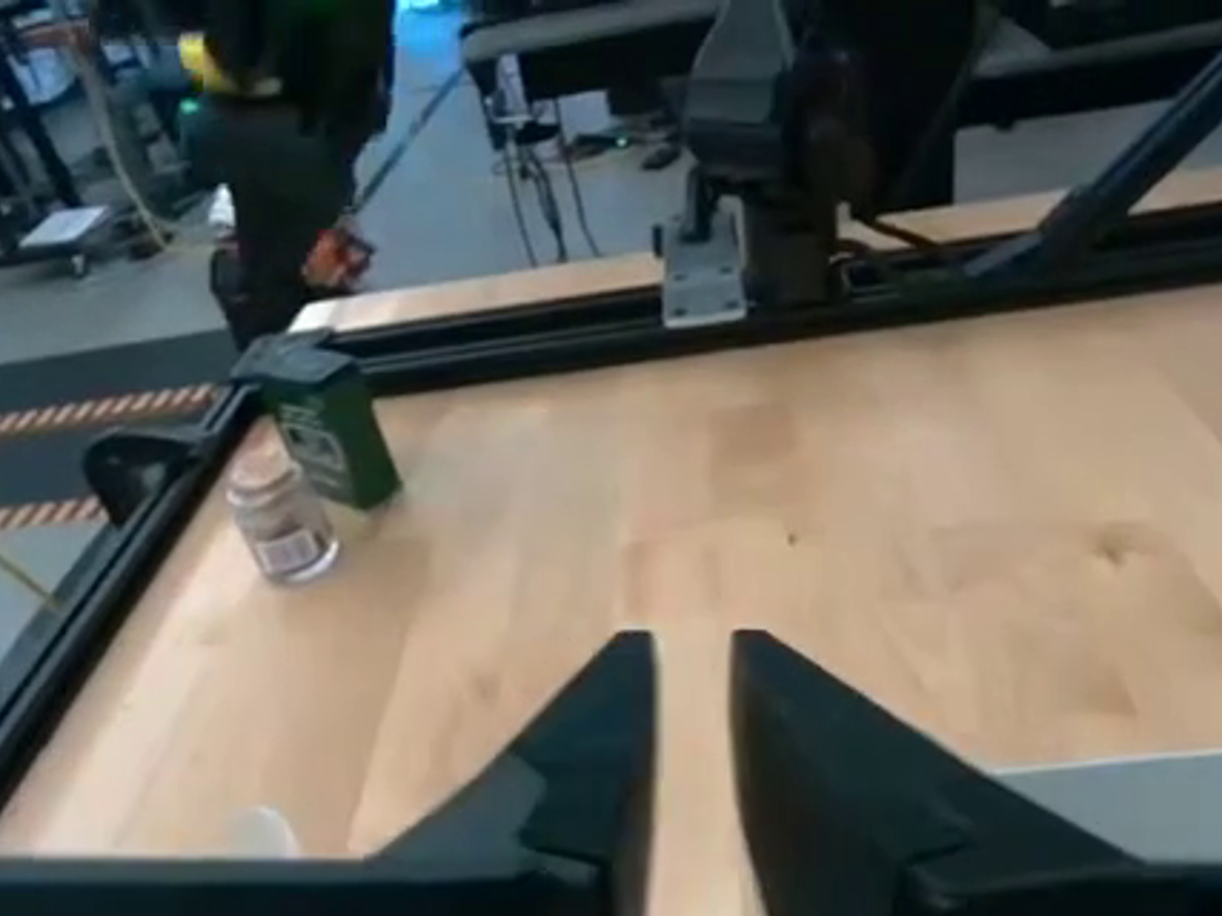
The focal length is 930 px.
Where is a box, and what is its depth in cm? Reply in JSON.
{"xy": [333, 430], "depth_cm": 47.4}
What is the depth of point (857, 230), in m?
0.679
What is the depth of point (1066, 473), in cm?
42.5
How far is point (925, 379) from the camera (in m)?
0.508
